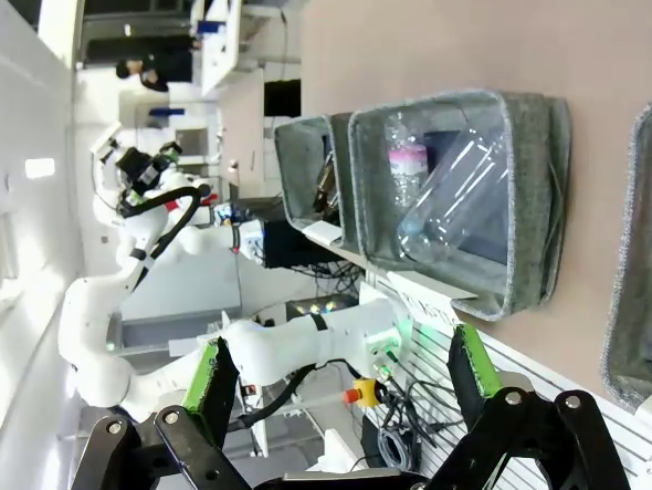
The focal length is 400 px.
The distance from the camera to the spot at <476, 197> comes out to 0.48 m.
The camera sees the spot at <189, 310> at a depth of 5.36 m.
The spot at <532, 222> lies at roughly 0.34 m from the camera.
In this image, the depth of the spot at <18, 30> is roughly 2.66 m.
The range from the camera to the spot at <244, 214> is 2.18 m.
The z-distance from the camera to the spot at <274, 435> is 3.60 m.
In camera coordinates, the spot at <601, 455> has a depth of 0.07 m.
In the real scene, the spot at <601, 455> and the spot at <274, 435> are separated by 4.00 m, point to point.
